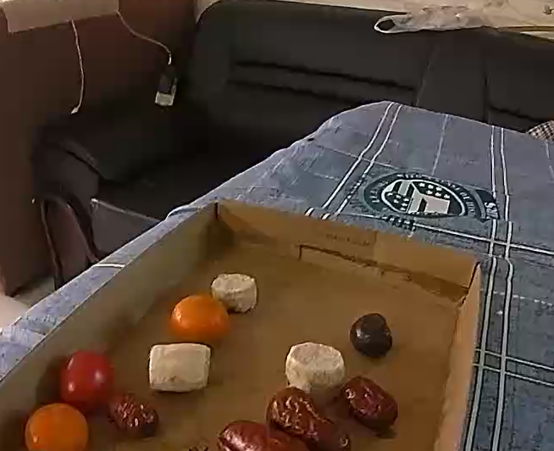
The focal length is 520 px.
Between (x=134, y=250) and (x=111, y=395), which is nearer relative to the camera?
(x=111, y=395)

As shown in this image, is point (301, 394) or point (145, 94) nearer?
point (301, 394)

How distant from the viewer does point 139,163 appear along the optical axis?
1.47 metres

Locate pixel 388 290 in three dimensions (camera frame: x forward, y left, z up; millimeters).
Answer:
(361, -79, -45)

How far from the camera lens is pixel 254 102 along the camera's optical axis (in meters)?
1.62

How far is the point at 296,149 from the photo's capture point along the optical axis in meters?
0.60

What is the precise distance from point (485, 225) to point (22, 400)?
1.310 feet

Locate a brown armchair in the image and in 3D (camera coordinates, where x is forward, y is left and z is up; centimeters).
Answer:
[35,107], at (140.5, 70.9, 37.0)

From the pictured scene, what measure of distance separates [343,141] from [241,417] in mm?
437

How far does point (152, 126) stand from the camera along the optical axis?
5.062 ft

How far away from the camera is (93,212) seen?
1.37 meters

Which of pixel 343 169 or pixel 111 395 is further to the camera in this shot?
pixel 343 169

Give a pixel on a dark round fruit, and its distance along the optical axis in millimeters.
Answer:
(372, 334), 298 millimeters

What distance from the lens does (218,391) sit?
0.883ft

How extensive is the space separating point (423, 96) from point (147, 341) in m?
1.28

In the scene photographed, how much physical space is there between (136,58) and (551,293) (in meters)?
1.57

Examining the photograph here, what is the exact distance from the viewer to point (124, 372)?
27.9cm

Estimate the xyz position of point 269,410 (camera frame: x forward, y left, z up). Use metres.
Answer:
(0.237, 0.004, -0.088)

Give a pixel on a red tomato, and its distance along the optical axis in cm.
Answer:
(85,377), 24.7 cm

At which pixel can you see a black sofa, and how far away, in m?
(459, 72), 1.349 m

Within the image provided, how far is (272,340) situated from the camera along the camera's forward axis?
310 mm
